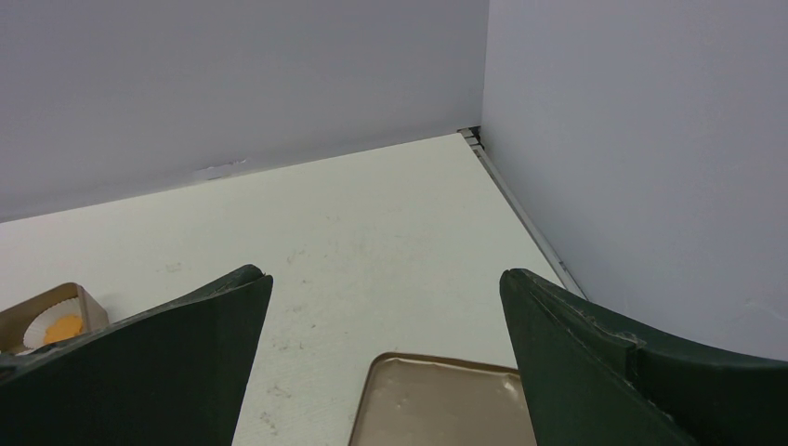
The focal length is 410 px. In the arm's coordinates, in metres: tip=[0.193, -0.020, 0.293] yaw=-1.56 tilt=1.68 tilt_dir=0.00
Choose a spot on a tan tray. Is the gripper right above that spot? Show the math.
Tan tray: at (439, 401)
Where the gripper would land: below the image
Error right in the image ≈ 0.024 m
Error up in the image ≈ 0.075 m
Image right, in the arm's axes = (cos(yaw), sin(yaw)) = (cos(-1.56), sin(-1.56)) = (0.011, -1.000)
Image up, in the arm's axes = (-sin(yaw), cos(yaw)) = (1.000, 0.011)
Move = error right * image right + error up * image up = 0.024 * (0.011, -1.000) + 0.075 * (1.000, 0.011) = (0.075, -0.023) m
New position = tip + move = (0.193, -0.020) + (0.075, -0.023) = (0.268, -0.043) m
Distance to move = sqrt(0.075^2 + (-0.023)^2) = 0.078 m
Lined up (within 0.02 m)? 0.078 >= 0.02, so no
